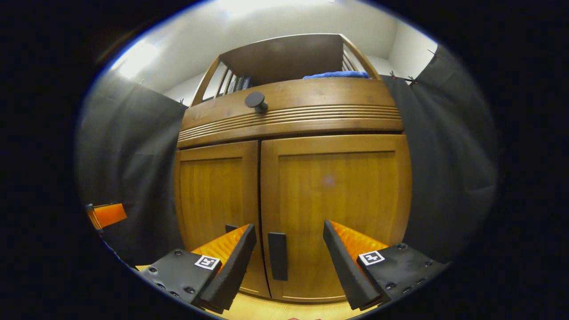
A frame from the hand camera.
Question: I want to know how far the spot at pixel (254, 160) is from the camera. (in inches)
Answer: 9.2 inches

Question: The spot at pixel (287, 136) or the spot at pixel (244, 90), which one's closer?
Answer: The spot at pixel (287, 136)

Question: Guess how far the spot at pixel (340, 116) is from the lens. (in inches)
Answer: 7.8 inches

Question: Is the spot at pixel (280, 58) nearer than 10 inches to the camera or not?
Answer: No

